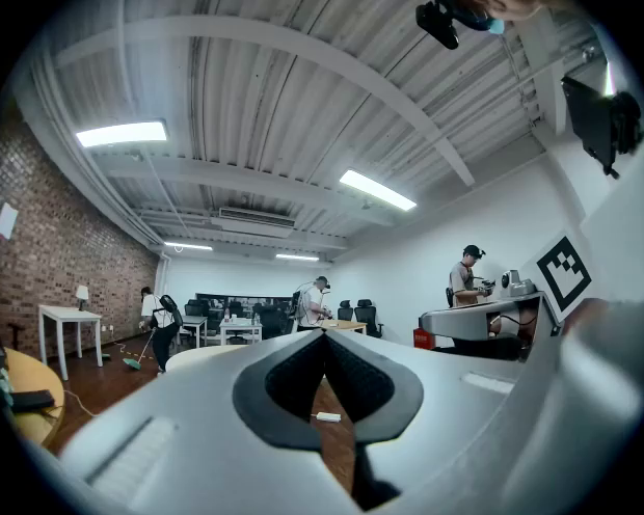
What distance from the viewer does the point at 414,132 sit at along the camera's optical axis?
1.38 meters

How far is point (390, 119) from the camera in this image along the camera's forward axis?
50.94 inches

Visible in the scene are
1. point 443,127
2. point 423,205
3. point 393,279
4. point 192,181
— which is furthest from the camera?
point 393,279

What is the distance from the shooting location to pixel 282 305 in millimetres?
5227

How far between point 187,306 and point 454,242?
630.7 centimetres

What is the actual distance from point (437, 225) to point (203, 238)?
592.5 cm

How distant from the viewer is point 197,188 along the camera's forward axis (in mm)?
2096

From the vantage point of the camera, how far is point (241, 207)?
9.299 ft

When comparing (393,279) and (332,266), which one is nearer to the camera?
(393,279)

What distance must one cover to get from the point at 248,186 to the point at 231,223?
1.17m

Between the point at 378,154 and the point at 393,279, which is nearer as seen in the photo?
the point at 378,154

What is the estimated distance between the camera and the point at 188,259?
4069 millimetres

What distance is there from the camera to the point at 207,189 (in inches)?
85.58

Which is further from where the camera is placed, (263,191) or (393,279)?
(393,279)

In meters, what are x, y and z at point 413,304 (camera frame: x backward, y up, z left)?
(-2.720, -0.925, -1.775)

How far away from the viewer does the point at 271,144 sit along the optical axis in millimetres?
1620

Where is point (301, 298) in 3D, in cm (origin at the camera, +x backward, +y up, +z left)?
(-220.4, -59.0, 29.1)

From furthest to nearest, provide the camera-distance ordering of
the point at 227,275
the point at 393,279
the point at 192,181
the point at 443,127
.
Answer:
the point at 227,275 > the point at 393,279 > the point at 192,181 > the point at 443,127

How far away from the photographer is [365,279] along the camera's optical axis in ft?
13.06

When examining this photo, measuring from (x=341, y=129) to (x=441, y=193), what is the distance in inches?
79.10

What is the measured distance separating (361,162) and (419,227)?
67.40 inches

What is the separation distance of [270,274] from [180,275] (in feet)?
9.59

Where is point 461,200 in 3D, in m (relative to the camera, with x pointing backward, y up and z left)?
(-1.985, 0.926, -2.306)
